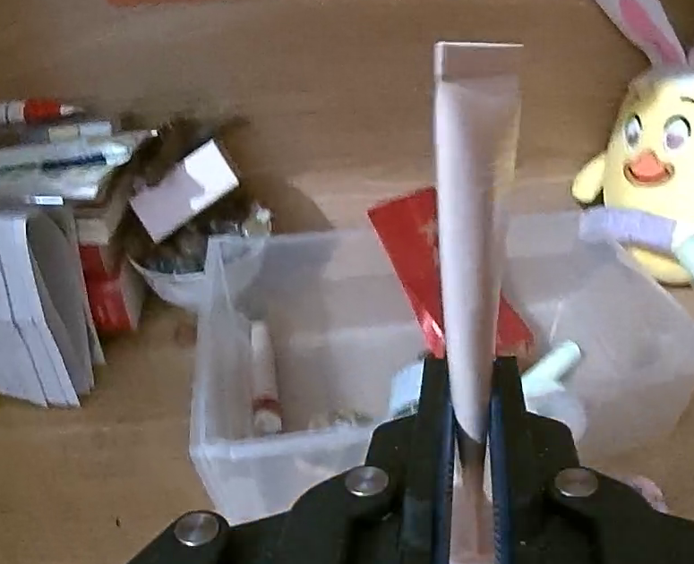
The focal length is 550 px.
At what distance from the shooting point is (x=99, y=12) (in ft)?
1.14

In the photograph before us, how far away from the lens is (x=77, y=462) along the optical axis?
293 millimetres

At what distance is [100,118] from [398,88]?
23.4 cm

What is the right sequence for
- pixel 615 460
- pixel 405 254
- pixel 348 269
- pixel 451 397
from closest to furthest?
pixel 451 397 → pixel 615 460 → pixel 405 254 → pixel 348 269

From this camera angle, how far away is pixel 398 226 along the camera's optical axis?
0.34 m

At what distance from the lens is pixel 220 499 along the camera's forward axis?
23.0 cm

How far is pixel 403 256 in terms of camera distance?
0.33 m

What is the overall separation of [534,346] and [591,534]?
313 millimetres

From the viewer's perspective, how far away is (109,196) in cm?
33.9

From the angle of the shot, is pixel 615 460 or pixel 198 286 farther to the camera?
pixel 198 286

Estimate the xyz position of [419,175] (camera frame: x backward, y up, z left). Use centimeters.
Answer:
(-46.4, 9.1, -6.1)

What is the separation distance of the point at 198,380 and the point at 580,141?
1.315 feet

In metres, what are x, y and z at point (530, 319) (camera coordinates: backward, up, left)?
(-0.388, -0.028, -0.134)

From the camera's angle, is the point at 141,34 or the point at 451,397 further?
the point at 141,34

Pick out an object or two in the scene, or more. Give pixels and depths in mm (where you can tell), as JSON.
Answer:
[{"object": "yellow chick plush", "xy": [689, 158], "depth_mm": 338}, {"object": "pink tube", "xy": [474, 230], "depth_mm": 81}, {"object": "wooden worktop", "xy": [25, 517]}, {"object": "clear plastic bin", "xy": [313, 436]}]

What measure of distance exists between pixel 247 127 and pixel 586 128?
0.995ft

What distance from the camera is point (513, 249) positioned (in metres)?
0.37

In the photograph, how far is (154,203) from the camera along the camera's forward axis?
35.6 centimetres
